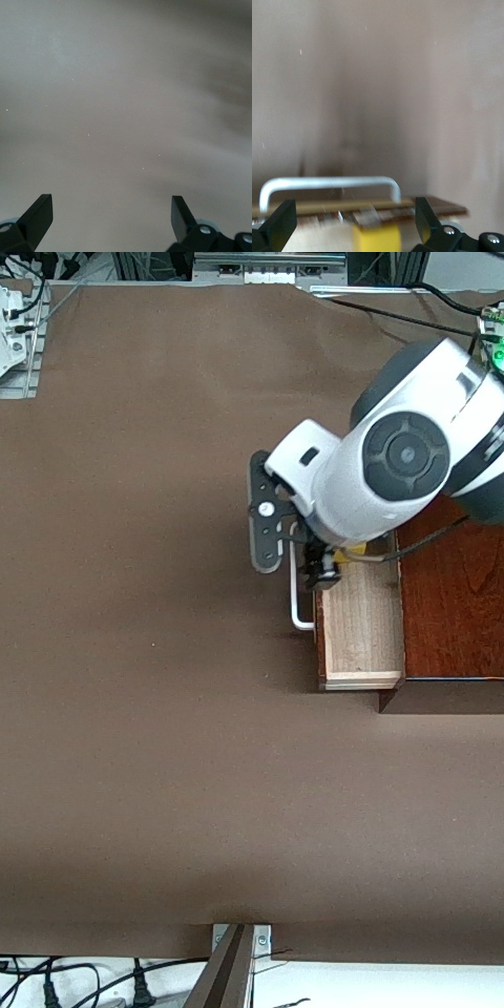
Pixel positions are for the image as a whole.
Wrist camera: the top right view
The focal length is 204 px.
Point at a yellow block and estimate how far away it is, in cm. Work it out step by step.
Location: (376, 238)
Edges: (353, 239), (401, 237)
Apparent size = sqrt((401 - 353)^2 + (239 - 237)^2) = 48 px
True size: about 5.9 cm
Depth = focal length * true size / apparent size = 204 * 5.9 / 48 = 25.1 cm
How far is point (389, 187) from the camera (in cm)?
42.7
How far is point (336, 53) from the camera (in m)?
0.410
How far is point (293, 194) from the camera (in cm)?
37.0
